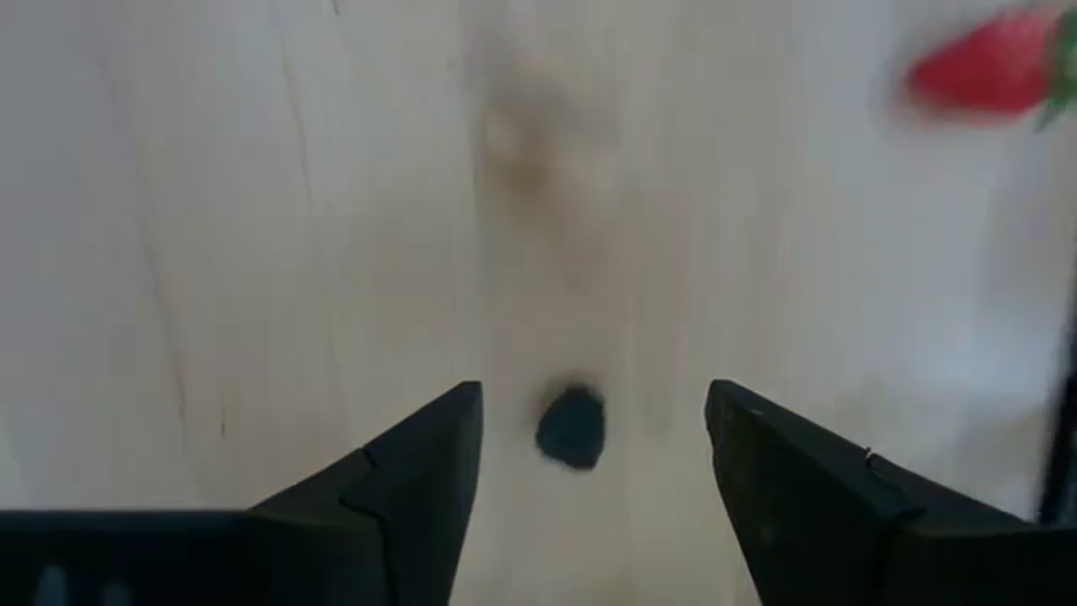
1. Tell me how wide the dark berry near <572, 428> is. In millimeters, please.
23
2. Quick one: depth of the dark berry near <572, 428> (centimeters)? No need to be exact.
18
